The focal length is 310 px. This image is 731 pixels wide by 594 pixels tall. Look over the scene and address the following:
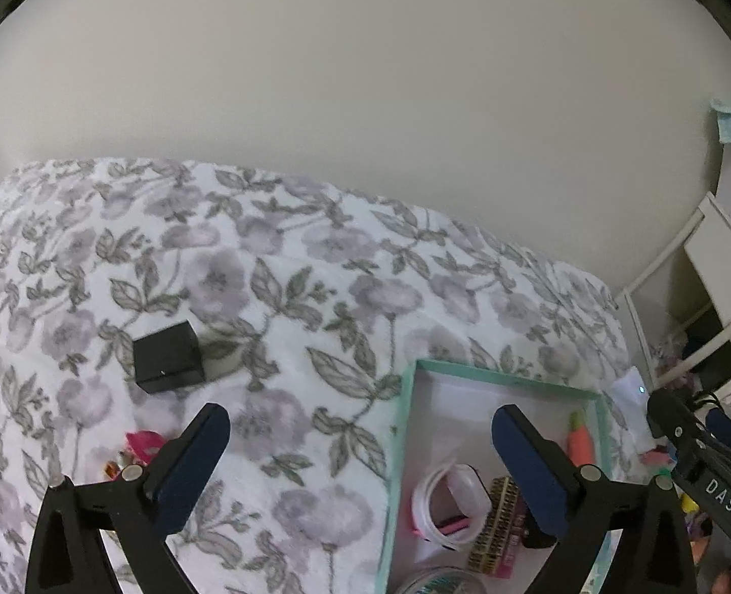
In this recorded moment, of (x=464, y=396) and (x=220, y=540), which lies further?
(x=464, y=396)

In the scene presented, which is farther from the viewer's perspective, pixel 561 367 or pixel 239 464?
pixel 561 367

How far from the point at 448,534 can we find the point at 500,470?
7.9 centimetres

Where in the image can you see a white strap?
(434, 497)

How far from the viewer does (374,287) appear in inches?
11.66

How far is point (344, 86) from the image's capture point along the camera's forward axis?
0.995ft

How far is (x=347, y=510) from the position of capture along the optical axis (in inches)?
7.01

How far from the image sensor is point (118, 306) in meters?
0.22

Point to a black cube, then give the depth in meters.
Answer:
(168,357), 0.185 meters

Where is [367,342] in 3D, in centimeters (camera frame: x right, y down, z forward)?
(0.2, 3.8, 26.2)

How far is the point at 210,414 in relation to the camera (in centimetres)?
9.0

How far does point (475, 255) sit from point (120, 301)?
39.3cm

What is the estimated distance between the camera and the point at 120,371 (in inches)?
7.49

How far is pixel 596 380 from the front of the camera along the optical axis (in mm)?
300

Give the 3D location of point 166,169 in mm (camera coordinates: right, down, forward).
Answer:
(-276, -184, 345)

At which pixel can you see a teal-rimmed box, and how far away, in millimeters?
(406, 390), 220 millimeters

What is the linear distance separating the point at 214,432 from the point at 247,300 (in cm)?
18.2

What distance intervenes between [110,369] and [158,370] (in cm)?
6.7

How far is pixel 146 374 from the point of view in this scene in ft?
0.57

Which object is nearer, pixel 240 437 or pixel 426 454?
pixel 240 437
